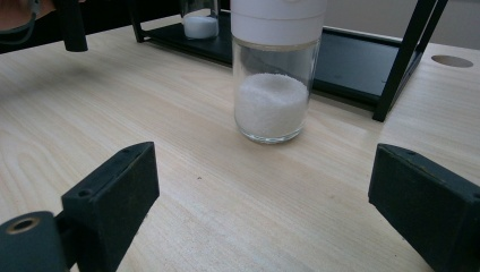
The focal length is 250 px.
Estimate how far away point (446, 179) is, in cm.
7.0
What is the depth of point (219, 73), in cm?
31.4
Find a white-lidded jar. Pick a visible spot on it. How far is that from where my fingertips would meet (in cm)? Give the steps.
Where the fingertips would meet: pixel (259, 150), depth ~ 11.2 cm
White-lidded jar: pixel (277, 25), depth ~ 13.8 cm
Forward = object depth - fingertip depth = 13.8 - 11.2 = 2.6 cm
Right of the fingertips ~ 1.3 cm
Down from the fingertips ~ -6.9 cm
Total distance = sqrt(forward**2 + right**2 + down**2) = sqrt(2.6**2 + 1.3**2 + (-6.9)**2) = 7.5 cm
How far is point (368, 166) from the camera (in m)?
0.181
